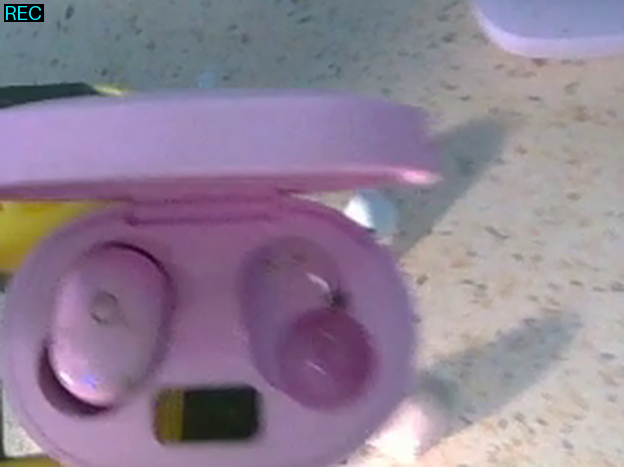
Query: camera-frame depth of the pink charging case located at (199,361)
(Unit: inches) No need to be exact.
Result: 5
